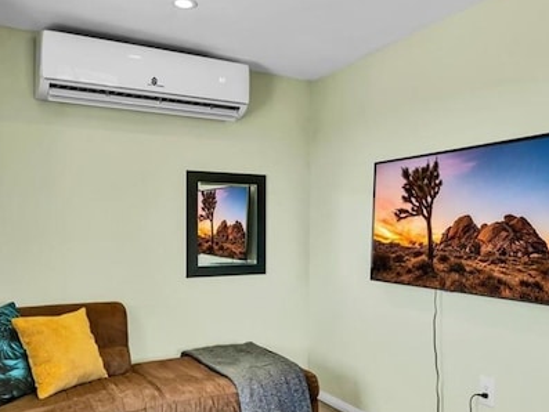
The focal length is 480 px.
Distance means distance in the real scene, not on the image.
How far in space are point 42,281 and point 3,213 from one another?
49 cm

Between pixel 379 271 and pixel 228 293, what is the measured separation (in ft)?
3.71

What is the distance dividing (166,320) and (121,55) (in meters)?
1.81

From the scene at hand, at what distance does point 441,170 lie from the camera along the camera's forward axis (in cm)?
282

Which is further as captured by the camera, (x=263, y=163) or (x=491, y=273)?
(x=263, y=163)

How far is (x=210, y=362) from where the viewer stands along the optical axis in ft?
9.88

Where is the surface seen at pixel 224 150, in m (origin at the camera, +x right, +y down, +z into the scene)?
(-0.38, -0.42, 3.65)

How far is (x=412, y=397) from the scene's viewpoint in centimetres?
306

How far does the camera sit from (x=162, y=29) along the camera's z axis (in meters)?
2.95

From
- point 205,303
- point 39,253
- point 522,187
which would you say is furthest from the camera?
point 205,303

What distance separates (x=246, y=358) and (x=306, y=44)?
6.91 ft

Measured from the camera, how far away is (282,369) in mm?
2891

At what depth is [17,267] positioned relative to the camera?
112 inches

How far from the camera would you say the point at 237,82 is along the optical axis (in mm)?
3378

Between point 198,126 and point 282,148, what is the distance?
0.75 meters

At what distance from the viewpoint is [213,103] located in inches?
131

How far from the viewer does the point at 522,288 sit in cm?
239

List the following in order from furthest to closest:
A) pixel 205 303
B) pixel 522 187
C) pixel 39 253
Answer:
pixel 205 303, pixel 39 253, pixel 522 187

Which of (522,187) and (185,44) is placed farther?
(185,44)

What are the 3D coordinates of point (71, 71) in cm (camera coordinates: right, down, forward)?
(-122, -81, 278)

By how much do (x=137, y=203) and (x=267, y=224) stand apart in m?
1.07

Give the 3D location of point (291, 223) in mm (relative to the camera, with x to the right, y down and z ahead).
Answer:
(125, 143, 3961)

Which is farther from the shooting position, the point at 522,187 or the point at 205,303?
the point at 205,303
